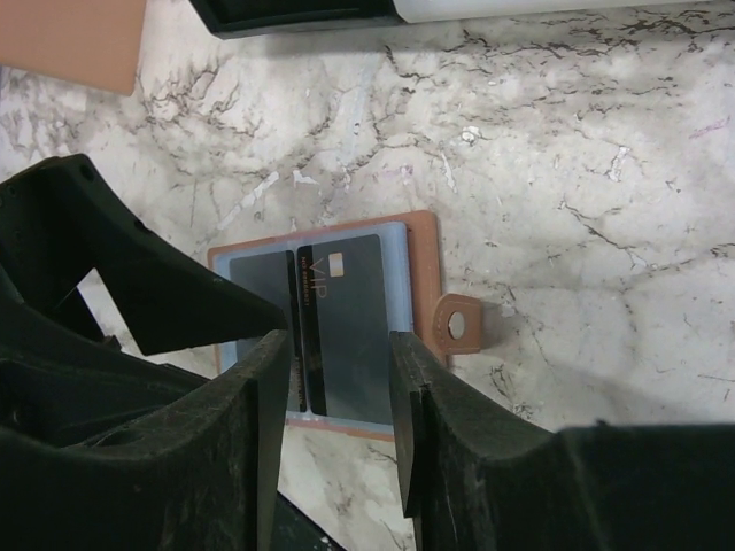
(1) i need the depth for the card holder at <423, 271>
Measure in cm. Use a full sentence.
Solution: Seen from the camera, the card holder at <423, 271> lies at a depth of 21.9 centimetres.
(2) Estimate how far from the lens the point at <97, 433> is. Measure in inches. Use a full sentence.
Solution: The point at <97, 433> is at a depth of 6.8 inches.
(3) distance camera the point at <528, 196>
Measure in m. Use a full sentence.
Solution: Looking through the camera, the point at <528, 196> is about 0.193 metres away.
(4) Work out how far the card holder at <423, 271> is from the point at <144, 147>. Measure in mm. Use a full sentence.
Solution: The point at <144, 147> lies at a distance from the card holder at <423, 271> of about 254 millimetres.
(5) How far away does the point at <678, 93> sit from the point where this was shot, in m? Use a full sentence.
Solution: The point at <678, 93> appears at a camera distance of 0.162 metres.
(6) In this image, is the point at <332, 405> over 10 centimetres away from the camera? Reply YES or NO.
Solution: YES
